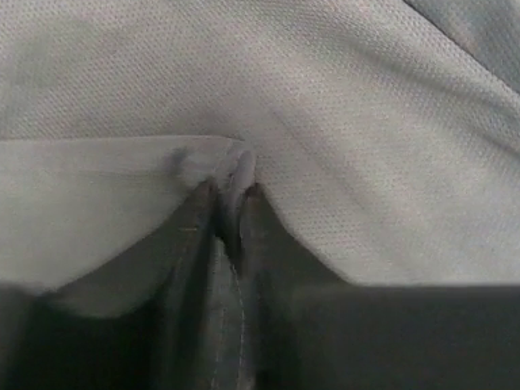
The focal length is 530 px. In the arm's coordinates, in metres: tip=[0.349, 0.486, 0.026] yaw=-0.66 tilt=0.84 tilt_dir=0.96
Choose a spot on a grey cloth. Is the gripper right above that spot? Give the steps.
Grey cloth: pixel (225, 159)
Spot straight below the gripper: (228, 195)
Error right in the picture ~ 0.000 m
Error up in the picture ~ 0.010 m
Picture right, in the arm's axes = (cos(yaw), sin(yaw)) = (cos(-0.66), sin(-0.66)) = (0.790, -0.613)
Picture up, in the arm's axes = (-sin(yaw), cos(yaw)) = (0.613, 0.790)
Move = error right * picture right + error up * picture up = 0.000 * (0.790, -0.613) + 0.010 * (0.613, 0.790) = (0.006, 0.008) m
Target = tip + move = (0.349, 0.486) + (0.006, 0.008) = (0.355, 0.494) m
Distance to move = sqrt(0.006**2 + 0.008**2) = 0.010 m
Lined up (within 0.02 m)? 0.010 < 0.02, so yes
